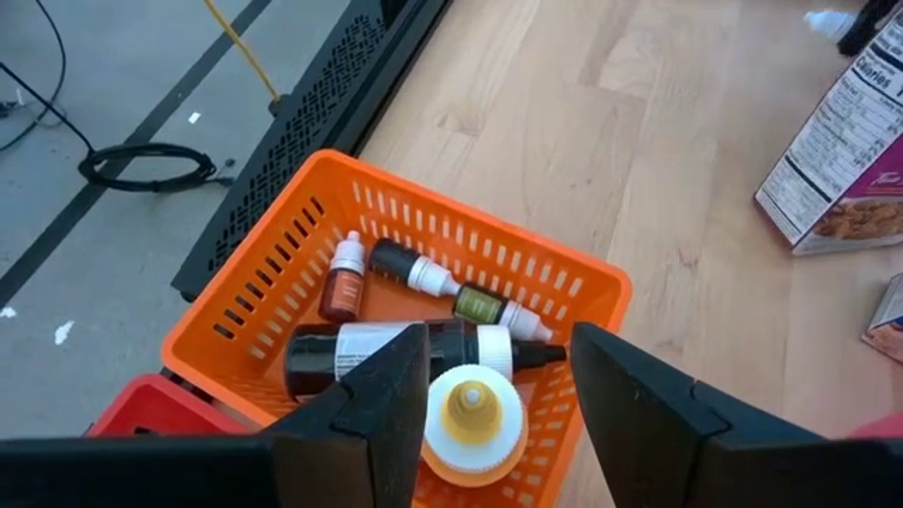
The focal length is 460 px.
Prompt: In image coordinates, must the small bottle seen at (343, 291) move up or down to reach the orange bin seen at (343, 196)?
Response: Up

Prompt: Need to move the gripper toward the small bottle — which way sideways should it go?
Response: Left

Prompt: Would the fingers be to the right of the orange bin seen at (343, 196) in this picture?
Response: Yes

